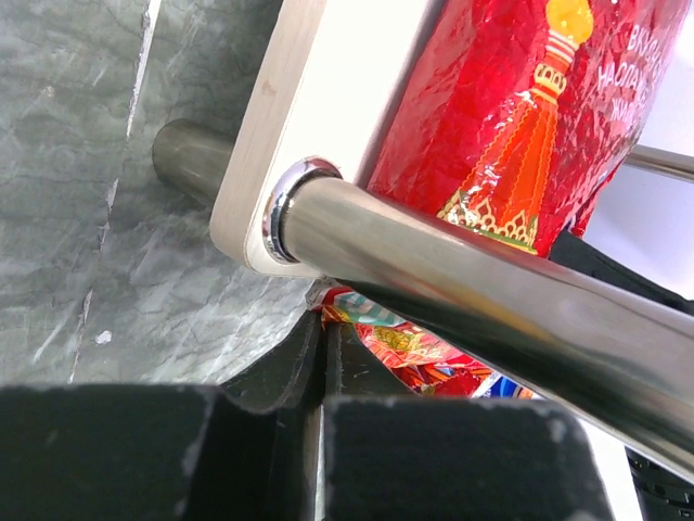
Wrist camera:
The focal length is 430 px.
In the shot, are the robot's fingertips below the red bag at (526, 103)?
yes

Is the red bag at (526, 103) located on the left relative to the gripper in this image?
no

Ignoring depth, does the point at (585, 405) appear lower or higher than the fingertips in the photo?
lower

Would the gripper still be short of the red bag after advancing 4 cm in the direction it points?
no

